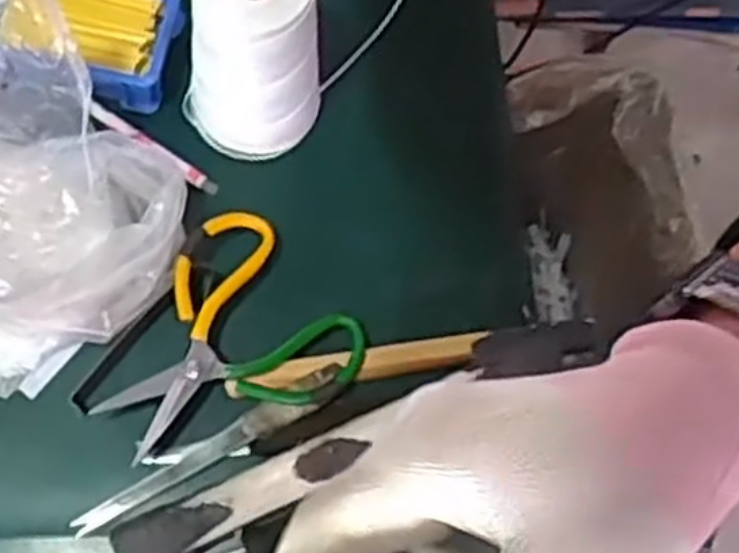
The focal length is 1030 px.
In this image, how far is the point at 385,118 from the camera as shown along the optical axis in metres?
0.835

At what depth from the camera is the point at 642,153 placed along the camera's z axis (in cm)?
120.2

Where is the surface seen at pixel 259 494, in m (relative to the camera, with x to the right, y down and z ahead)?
(-0.073, 0.144, 0.673)

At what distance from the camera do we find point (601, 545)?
0.280 metres

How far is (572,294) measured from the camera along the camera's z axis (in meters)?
1.513

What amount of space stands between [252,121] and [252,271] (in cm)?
11.0

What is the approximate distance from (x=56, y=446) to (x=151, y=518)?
90mm

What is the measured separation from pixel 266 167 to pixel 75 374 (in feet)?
0.701

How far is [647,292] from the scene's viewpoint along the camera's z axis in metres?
1.284

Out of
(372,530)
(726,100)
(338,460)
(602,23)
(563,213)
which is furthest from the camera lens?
(726,100)

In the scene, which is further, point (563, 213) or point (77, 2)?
point (563, 213)

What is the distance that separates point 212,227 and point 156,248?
4.9 centimetres

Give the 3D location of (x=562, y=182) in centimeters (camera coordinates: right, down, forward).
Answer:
(25.9, -12.7, 147.0)

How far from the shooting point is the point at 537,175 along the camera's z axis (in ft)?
4.793

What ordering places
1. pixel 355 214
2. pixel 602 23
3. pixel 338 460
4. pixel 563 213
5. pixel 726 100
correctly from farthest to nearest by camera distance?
1. pixel 726 100
2. pixel 563 213
3. pixel 602 23
4. pixel 355 214
5. pixel 338 460

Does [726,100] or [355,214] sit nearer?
[355,214]

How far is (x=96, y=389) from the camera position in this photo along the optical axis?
2.296 feet

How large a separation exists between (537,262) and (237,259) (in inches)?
33.79

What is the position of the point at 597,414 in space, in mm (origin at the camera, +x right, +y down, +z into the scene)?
(61, 38, 291)

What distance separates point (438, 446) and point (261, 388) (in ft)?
1.414

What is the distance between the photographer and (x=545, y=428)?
286 millimetres

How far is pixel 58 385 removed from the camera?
711mm

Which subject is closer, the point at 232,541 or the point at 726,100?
the point at 232,541
